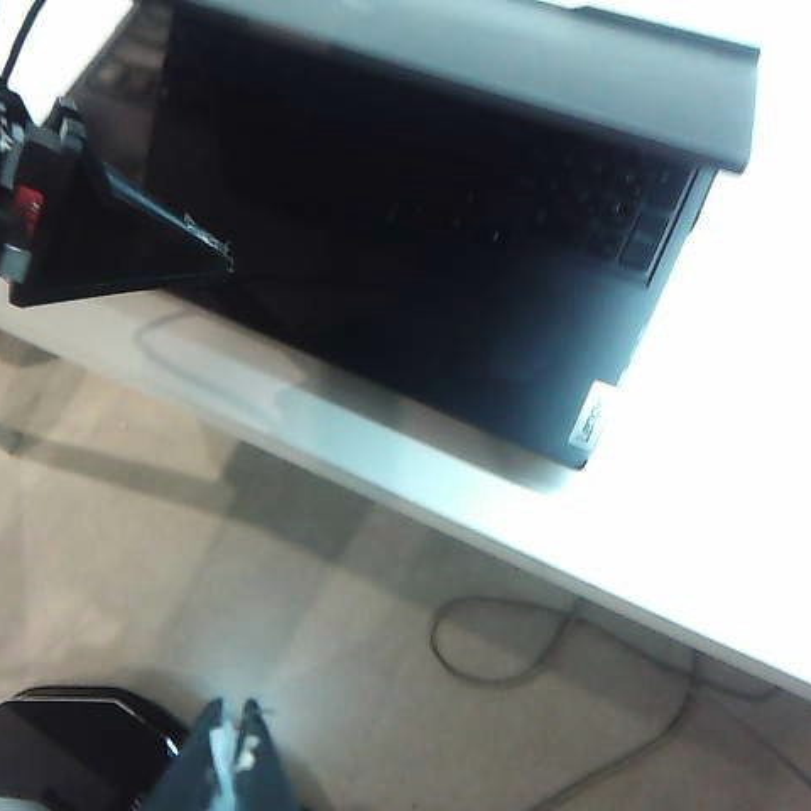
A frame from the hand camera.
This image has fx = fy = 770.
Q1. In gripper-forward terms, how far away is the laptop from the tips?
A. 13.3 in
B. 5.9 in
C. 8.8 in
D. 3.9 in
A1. A

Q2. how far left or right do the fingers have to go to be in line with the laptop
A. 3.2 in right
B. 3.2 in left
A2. A

